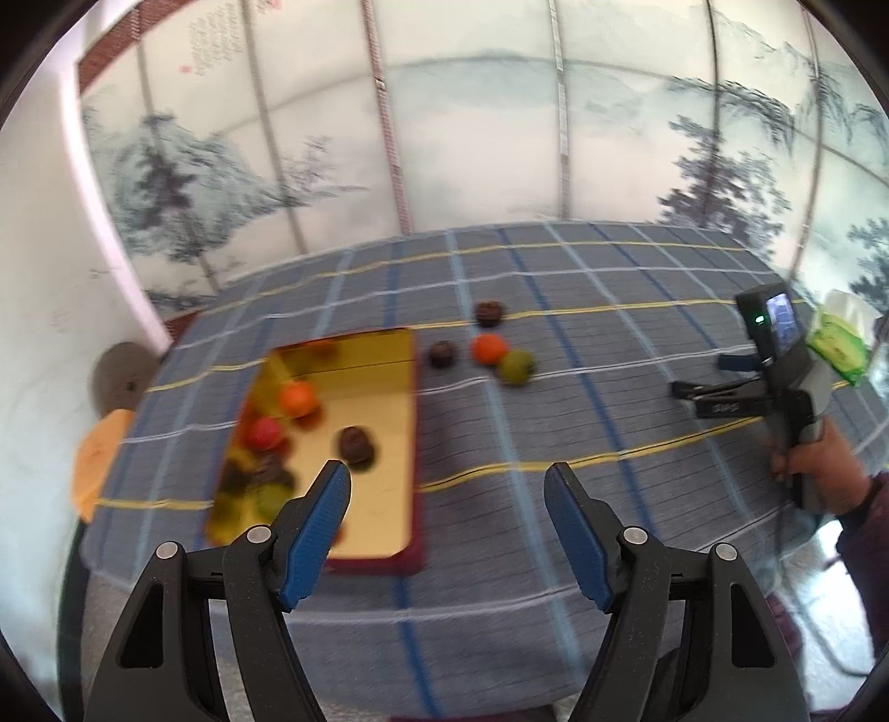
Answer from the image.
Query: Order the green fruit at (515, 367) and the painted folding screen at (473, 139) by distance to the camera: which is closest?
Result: green fruit
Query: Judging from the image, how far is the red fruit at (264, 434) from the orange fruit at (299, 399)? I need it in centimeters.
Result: 5.2
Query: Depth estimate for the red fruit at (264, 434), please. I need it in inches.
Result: 12.0
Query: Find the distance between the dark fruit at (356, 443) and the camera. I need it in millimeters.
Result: 294
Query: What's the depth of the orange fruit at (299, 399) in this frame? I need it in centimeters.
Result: 33.1
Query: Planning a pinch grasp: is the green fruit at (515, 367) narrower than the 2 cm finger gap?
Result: No.
